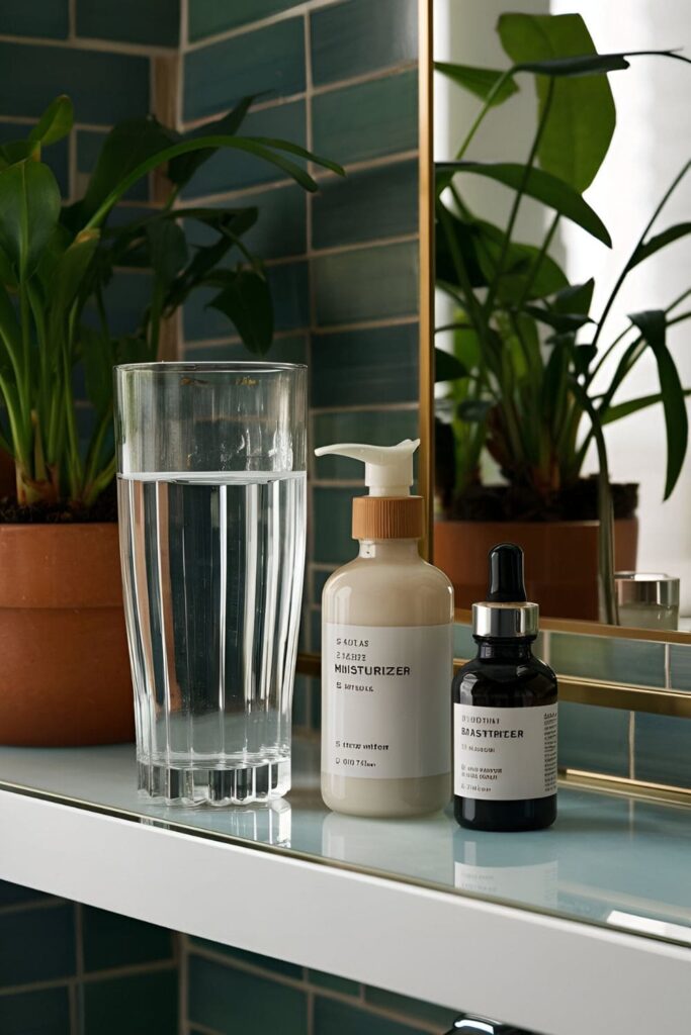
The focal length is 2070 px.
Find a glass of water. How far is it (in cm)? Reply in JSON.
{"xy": [211, 573], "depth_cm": 76.2}
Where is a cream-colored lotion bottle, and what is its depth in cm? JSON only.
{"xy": [387, 653], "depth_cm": 72.7}
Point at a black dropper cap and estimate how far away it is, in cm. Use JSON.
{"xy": [506, 598], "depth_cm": 71.6}
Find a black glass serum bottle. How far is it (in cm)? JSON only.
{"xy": [505, 712], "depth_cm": 70.4}
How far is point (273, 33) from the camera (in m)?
0.926
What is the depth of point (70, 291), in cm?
84.1
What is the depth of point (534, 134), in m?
0.800
